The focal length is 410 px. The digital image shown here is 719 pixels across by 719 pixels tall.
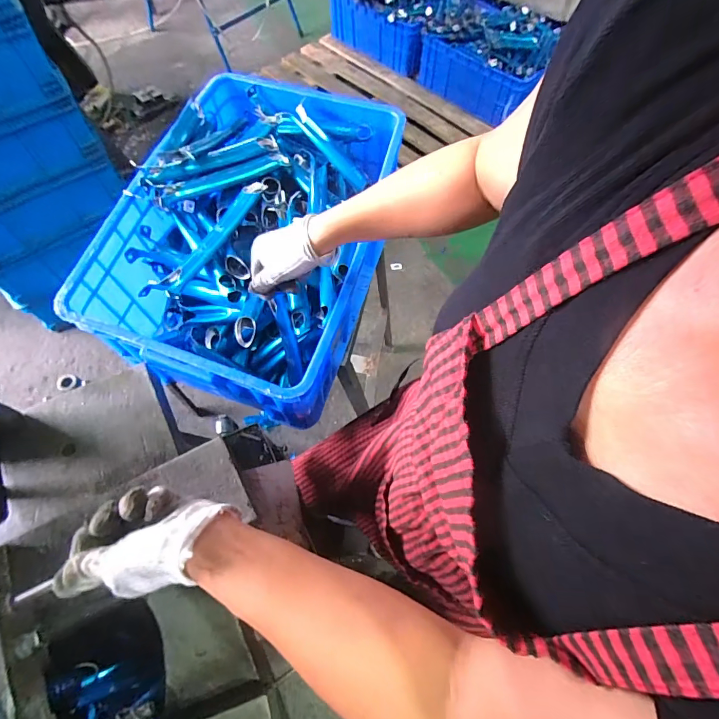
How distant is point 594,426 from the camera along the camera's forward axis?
17.6 cm

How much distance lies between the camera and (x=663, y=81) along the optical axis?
0.153 m

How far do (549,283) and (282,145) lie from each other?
25.55 inches

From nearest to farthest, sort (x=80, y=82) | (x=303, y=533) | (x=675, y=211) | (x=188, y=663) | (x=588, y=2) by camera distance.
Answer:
1. (x=675, y=211)
2. (x=588, y=2)
3. (x=188, y=663)
4. (x=303, y=533)
5. (x=80, y=82)

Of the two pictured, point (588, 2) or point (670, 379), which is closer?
point (670, 379)

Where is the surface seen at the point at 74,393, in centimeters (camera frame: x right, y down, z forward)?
(-35.7, 4.2, 50.7)

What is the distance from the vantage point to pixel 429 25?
1.568 metres

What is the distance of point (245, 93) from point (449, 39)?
125.5 centimetres

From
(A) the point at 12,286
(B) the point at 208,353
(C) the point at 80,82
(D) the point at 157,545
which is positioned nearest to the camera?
(D) the point at 157,545

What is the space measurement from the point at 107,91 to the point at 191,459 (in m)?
2.074

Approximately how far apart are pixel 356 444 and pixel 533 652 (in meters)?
0.452

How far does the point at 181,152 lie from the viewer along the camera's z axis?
58.7 centimetres

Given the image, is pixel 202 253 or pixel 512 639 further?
pixel 202 253

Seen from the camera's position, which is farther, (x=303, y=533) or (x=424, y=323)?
(x=424, y=323)

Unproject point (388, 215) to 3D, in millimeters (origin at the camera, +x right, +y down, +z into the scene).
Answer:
(30, -150, 422)

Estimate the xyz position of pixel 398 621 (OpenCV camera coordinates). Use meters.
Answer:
(0.026, 0.175, 0.271)

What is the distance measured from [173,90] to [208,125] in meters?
1.726

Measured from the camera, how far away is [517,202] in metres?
0.218

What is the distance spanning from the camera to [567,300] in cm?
18.3

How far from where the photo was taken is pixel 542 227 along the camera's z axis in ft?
0.661

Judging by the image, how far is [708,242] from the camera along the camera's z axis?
0.141 m

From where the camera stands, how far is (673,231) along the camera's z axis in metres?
0.148

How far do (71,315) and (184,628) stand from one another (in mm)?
387
